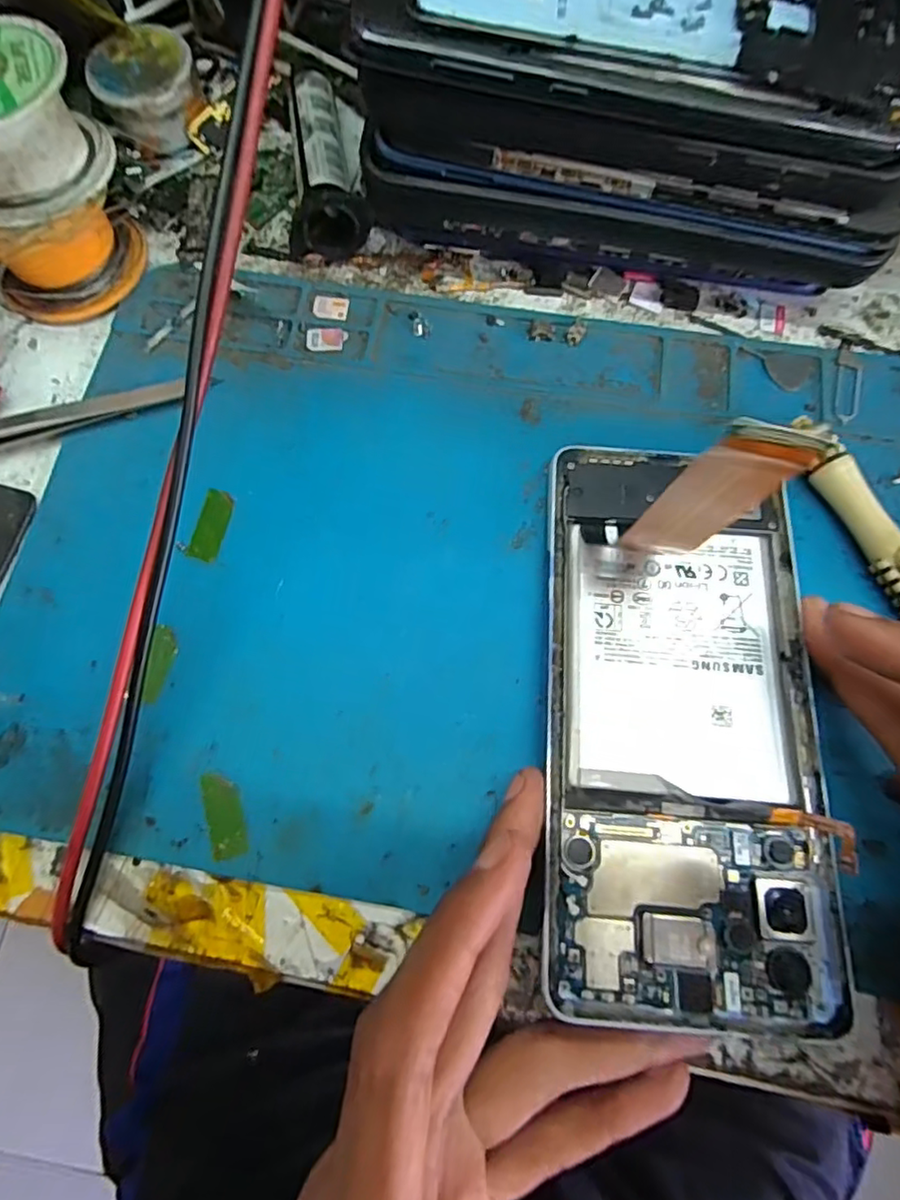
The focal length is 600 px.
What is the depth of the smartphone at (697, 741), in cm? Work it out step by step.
Edges: (683, 458), (683, 1028)
Actual size across the view ~ 15.7 cm
Size in pixels = 1028 - 458 = 570 px
Distance = focal length * actual size / size in pixels = 600 * 15.7 / 570 = 16.5 cm
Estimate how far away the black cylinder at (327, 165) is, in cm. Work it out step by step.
Edges: (326, 77), (325, 262)
Actual size across the view ~ 6.9 cm
Size in pixels = sqrt((326 - 325)**2 + (262 - 77)**2) = 185 px
Distance = focal length * actual size / size in pixels = 600 * 6.9 / 185 = 22.4 cm
